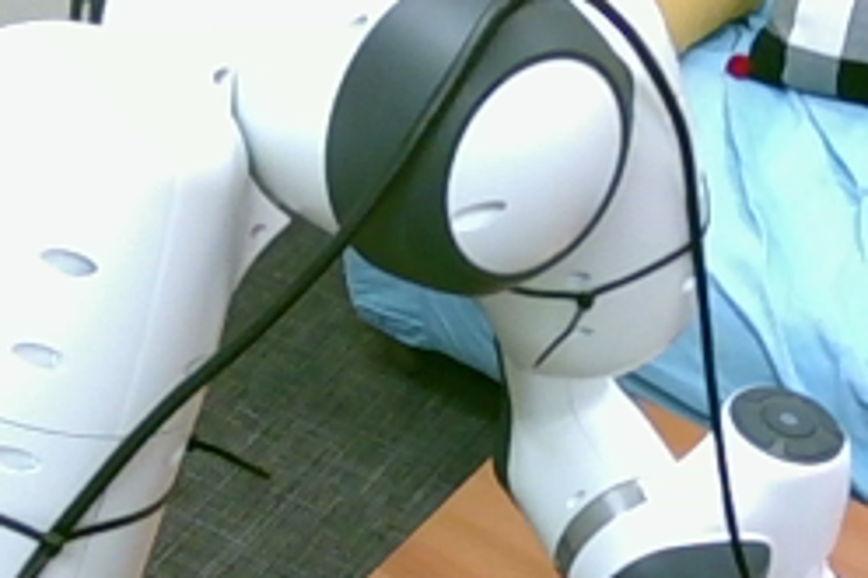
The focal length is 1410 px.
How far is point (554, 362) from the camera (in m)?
0.636
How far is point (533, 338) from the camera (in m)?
0.629
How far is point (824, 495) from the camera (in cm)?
80.7
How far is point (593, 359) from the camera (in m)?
0.623
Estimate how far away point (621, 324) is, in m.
0.605
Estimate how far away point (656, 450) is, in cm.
83.9
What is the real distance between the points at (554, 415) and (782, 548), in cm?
15.3
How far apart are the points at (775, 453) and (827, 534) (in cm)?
7.8
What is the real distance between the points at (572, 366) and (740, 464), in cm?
19.0
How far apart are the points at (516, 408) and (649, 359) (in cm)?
20.2
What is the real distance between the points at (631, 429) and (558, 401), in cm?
5.7
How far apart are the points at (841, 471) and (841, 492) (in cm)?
1.7
